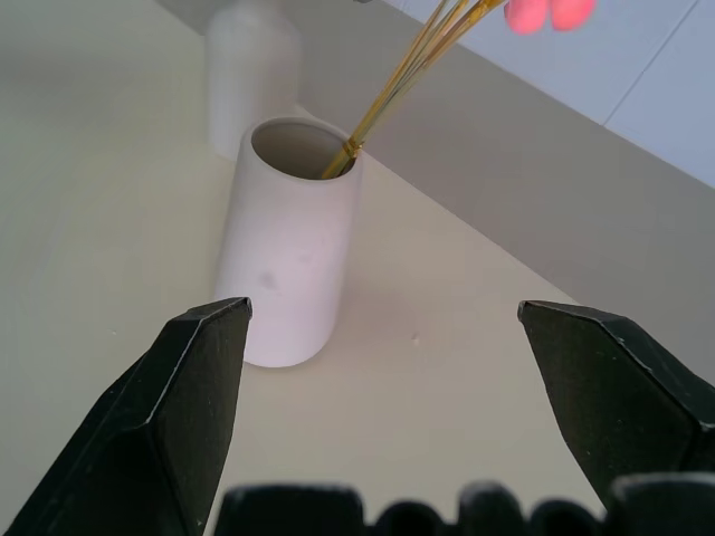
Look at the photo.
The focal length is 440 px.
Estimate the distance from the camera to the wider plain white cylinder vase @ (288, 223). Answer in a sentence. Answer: The estimated depth of the wider plain white cylinder vase @ (288, 223) from the camera is 19.7 cm.
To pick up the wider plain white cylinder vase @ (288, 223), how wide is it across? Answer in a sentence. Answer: The real width of the wider plain white cylinder vase @ (288, 223) is roughly 6.2 cm.
